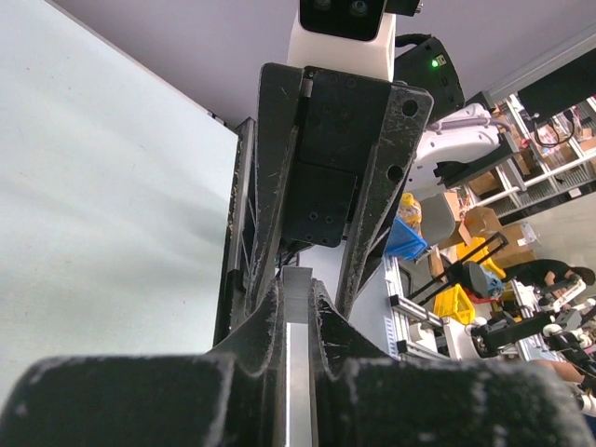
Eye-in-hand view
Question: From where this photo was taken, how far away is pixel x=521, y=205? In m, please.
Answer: 3.17 m

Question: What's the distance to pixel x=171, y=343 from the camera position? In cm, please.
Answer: 46 cm

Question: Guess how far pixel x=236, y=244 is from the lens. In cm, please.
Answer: 61 cm

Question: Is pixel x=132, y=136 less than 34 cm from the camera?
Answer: no

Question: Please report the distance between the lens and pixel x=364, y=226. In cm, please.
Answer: 18 cm

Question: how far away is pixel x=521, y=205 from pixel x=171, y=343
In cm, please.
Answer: 344 cm

